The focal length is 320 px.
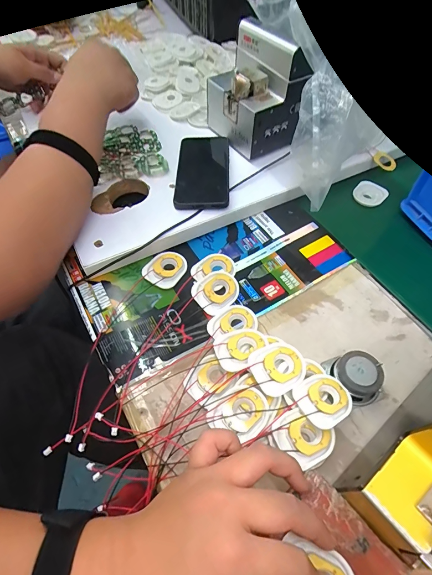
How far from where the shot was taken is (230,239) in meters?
0.467

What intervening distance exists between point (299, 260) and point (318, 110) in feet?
0.599

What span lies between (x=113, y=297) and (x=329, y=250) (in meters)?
0.296

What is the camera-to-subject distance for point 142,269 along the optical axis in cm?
41.9

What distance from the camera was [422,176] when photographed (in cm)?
45.9

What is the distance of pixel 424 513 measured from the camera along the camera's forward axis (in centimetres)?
21.6

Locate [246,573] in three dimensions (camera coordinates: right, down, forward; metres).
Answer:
(0.017, 0.159, 0.177)

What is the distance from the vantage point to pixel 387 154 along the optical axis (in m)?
0.536

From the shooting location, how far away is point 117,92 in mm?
546

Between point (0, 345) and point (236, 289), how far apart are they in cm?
34.8

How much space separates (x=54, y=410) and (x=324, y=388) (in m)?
0.334

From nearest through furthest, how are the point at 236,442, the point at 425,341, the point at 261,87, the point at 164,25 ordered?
the point at 236,442
the point at 425,341
the point at 261,87
the point at 164,25

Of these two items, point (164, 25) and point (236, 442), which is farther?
point (164, 25)

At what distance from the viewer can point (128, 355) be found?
0.356 metres

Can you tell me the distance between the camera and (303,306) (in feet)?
1.323

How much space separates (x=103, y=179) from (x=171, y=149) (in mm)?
119

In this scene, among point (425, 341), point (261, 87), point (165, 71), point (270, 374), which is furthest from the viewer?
point (165, 71)

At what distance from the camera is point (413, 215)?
490mm

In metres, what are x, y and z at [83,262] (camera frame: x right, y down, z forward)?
(-0.167, -0.031, 0.404)

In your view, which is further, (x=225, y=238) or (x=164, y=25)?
(x=164, y=25)

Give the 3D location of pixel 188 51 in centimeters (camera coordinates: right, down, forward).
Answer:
(-5.9, -51.2, 69.3)

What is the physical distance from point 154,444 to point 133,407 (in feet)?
0.145

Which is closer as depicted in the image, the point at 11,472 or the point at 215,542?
the point at 215,542
